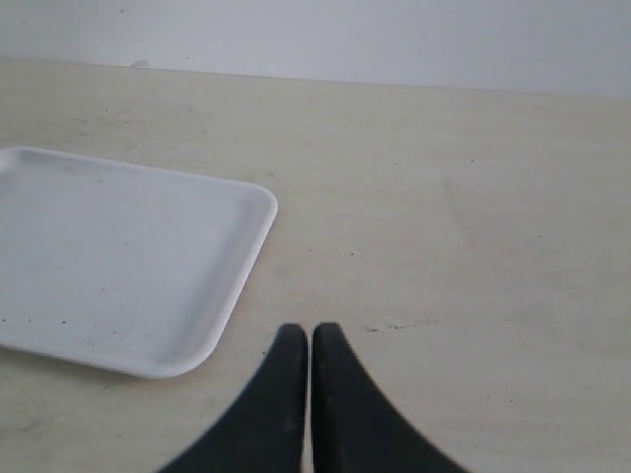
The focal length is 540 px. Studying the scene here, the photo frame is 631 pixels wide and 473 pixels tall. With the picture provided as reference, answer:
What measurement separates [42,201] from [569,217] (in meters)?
0.43

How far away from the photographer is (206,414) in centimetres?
29.5

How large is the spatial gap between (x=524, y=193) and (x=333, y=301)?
22.1 cm

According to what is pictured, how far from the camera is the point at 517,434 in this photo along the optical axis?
0.963ft

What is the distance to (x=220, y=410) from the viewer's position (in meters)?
0.30

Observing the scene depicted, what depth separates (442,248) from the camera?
412mm

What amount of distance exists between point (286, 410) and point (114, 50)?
66.2cm

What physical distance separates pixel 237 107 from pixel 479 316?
1.166 feet

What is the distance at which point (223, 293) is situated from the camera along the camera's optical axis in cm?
35.9

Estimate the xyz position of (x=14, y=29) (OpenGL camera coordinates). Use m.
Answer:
(-0.354, 0.245, -0.641)

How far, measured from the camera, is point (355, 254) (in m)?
0.40

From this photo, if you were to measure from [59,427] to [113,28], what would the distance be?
1.629ft

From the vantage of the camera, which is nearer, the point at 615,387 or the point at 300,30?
the point at 615,387

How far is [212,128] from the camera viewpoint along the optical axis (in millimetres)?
547

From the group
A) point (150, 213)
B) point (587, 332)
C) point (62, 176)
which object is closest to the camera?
point (587, 332)

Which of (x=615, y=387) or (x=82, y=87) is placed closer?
(x=615, y=387)

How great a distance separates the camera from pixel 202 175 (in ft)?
1.53

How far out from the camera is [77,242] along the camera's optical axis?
398 mm

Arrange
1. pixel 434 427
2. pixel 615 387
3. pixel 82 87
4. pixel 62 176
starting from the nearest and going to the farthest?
pixel 434 427
pixel 615 387
pixel 62 176
pixel 82 87

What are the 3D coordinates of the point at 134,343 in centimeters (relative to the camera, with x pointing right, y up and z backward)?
(-10.8, -6.4, -32.9)

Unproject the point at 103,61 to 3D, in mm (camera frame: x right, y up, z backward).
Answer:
(-257, 213, -658)

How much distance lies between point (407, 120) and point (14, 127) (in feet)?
1.29

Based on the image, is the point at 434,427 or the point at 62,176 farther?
the point at 62,176
